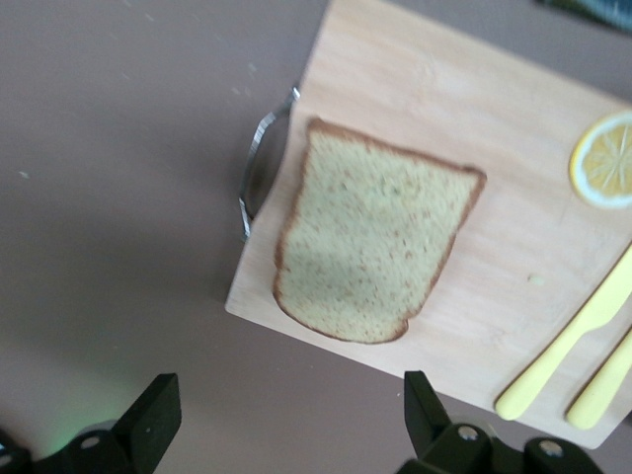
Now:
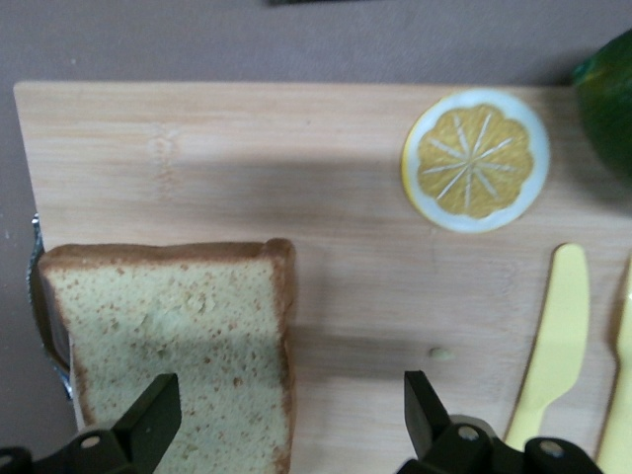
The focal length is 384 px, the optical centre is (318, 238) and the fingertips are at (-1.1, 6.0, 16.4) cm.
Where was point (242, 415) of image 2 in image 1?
[399, 280]
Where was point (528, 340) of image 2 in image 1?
[593, 287]
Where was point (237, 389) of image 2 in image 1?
[406, 260]
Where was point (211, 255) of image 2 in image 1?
[436, 161]
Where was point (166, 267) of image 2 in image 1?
[402, 158]
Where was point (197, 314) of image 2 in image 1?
[407, 199]
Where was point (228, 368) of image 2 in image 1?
[407, 244]
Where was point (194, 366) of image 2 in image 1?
[384, 235]
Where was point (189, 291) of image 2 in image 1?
[410, 181]
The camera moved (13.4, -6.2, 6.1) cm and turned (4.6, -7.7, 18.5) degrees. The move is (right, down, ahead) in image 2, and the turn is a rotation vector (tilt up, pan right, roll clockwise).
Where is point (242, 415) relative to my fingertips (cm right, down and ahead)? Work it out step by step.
Same point in image 1: (399, 280)
Lens distortion: small
With the camera's turn undone = (399, 280) rotated by (-4.6, 7.7, -18.5) degrees = (470, 275)
Parallax in x = 470 − 242 = 228 px
Pixels from centre = 470 − 318 = 152 px
Depth = (focal length × move right − pixels from centre × move ahead) ÷ parallax = (384 × 13.4 − 152 × 6.1) ÷ 228 = (5145.6 − 927.2) ÷ 228 = 4218.4 ÷ 228 = 18.5 cm
Right of the camera = (x − centre x) × depth ÷ focal length = (242 − 318) × 18.5 ÷ 384 = -3.7 cm
Down from the camera = (y − centre y) × depth ÷ focal length = (415 − 238) × 18.5 ÷ 384 = 8.5 cm
From the fingertips = (right, down, depth) − fingertips = (-3.7, 8.5, 18.5) − (-1.1, 6.0, 16.4) = (-2.6, 2.5, 2.1) cm
Between the fingers? no
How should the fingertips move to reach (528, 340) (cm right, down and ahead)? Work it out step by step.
Same point in image 1: (593, 287)
Lens distortion: small
With the camera's turn undone = (593, 287) rotated by (-4.6, 7.7, -18.5) degrees = (688, 215)
Parallax in x = 688 − 528 = 160 px
Pixels from centre = 688 − 318 = 370 px
Depth = (focal length × move right − pixels from centre × move ahead) ÷ parallax = (384 × 13.4 − 370 × 6.1) ÷ 160 = (5145.6 − 2257) ÷ 160 = 2888.6 ÷ 160 = 18.1 cm
Right of the camera ≈ 10.1 cm
Down from the camera ≈ 4.9 cm
From the fingertips = (right, down, depth) − fingertips = (10.1, 4.9, 18.1) − (-1.1, 6.0, 16.4) = (11.2, -1.1, 1.7) cm
Between the fingers? no
